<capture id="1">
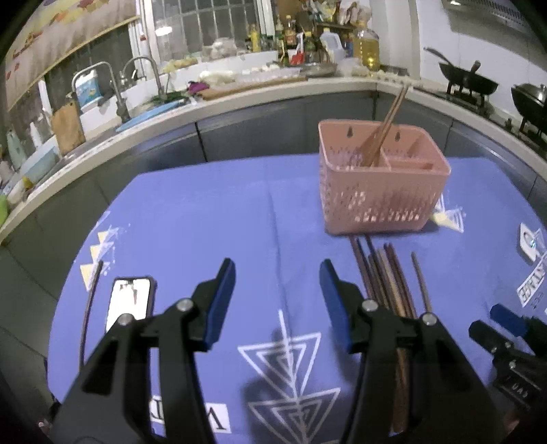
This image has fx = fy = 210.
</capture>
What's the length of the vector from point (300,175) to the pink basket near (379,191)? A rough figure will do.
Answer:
~7 inches.
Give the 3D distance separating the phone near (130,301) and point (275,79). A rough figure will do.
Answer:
~30 inches.
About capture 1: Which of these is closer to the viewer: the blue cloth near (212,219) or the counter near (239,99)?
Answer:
The blue cloth.
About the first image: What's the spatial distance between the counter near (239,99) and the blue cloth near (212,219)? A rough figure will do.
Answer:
~17 inches.
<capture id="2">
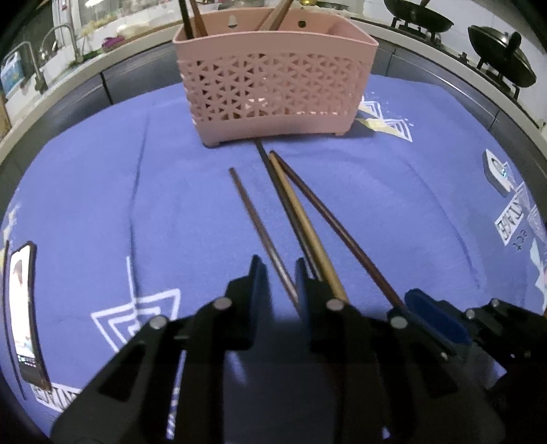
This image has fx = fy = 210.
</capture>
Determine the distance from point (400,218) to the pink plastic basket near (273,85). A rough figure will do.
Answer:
~6 inches.
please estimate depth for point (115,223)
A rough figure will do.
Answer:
~5 inches.
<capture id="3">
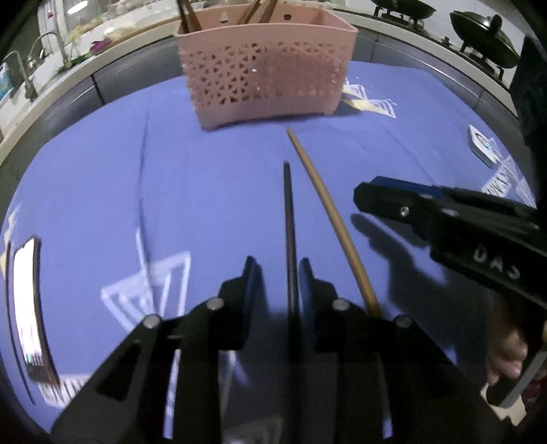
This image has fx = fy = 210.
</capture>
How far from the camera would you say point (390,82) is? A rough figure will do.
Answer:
~12 inches.
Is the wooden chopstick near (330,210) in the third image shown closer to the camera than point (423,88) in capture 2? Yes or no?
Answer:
Yes.
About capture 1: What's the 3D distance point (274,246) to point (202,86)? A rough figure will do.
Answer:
~33 inches.
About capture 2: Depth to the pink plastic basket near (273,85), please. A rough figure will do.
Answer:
~6 inches.
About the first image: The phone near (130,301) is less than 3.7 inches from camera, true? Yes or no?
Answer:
No.
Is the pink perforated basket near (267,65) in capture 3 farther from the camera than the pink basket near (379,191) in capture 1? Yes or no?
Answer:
No.
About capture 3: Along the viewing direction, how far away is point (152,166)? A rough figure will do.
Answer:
~7 inches.
